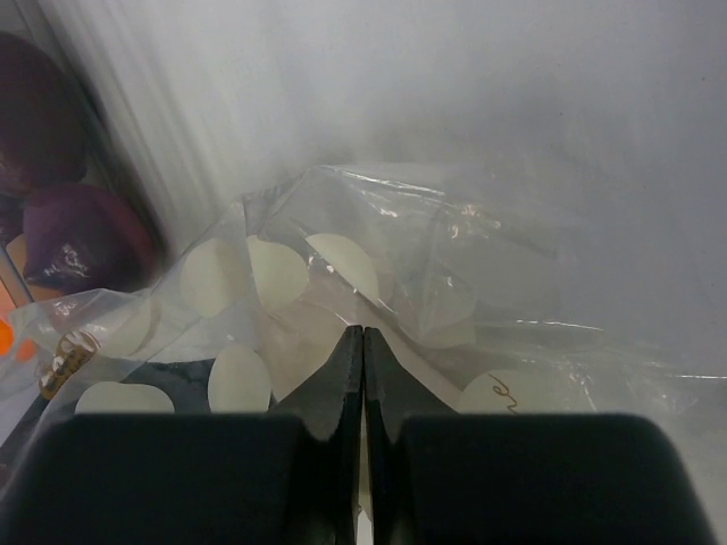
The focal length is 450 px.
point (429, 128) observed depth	6 inches
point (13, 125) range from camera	9 inches
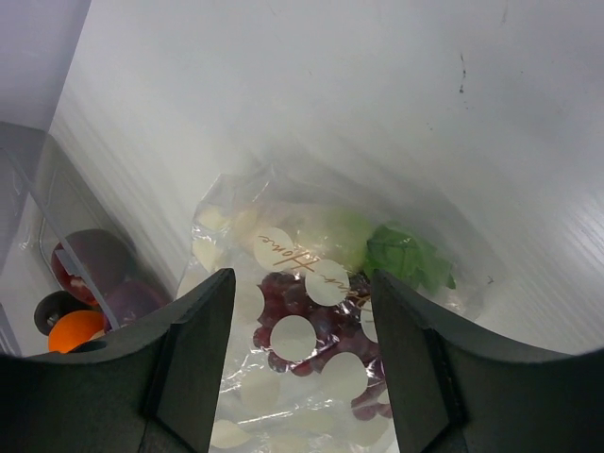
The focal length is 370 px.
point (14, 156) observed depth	21 inches
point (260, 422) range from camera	9 inches
